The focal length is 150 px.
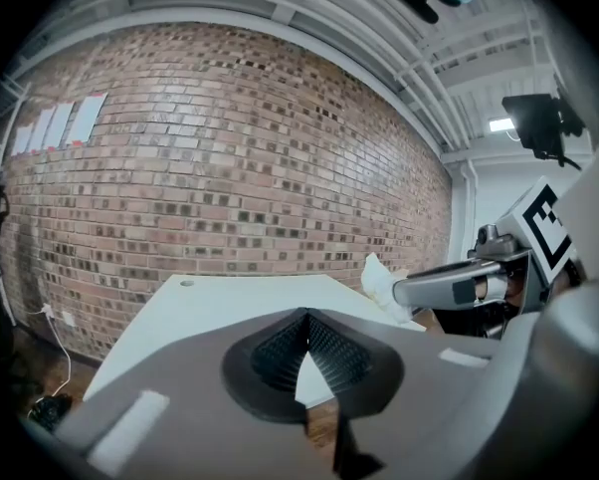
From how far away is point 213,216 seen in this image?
0.609 metres

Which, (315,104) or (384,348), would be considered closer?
(384,348)

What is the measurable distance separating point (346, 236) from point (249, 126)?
0.836 m

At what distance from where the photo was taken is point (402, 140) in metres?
1.139

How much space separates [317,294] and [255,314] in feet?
0.934

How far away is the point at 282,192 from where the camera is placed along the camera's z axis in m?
0.726

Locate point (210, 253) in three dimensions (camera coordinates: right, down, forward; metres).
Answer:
(-0.401, 0.063, 0.623)

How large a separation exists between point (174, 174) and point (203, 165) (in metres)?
0.134

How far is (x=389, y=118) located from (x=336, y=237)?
1300mm

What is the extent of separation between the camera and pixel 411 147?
122.0 centimetres

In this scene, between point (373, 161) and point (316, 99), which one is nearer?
point (316, 99)

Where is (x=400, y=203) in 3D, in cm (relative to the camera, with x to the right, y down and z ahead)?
(91.5, -32.5, 117.7)

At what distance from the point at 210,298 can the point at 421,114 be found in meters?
2.731

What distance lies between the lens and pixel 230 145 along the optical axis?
590mm

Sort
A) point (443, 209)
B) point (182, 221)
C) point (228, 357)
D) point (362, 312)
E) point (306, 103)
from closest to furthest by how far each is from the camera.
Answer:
point (228, 357), point (362, 312), point (182, 221), point (306, 103), point (443, 209)

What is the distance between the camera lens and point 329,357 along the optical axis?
0.073 meters

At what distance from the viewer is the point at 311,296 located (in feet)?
1.932

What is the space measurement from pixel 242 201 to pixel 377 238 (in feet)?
3.219

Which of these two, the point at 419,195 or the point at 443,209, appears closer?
the point at 419,195

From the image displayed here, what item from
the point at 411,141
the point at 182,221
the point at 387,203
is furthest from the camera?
the point at 411,141

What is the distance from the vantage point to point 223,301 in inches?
17.79

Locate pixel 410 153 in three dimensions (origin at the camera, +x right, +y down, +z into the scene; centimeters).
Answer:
(116.4, -89.9, 121.1)

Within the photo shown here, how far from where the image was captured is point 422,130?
1303 mm
